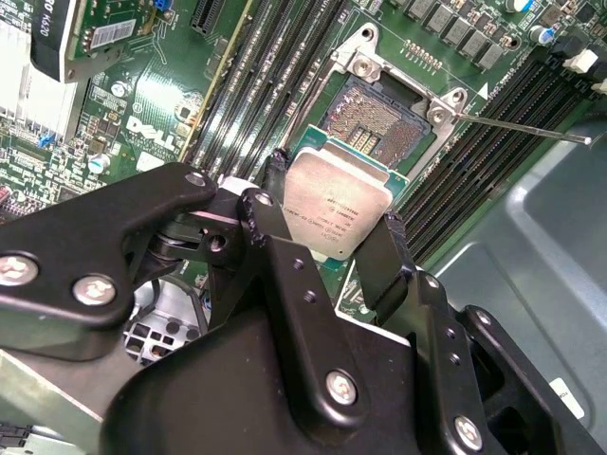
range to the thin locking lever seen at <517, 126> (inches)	5.9
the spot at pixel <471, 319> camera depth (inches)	4.4
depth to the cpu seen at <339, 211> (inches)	5.8
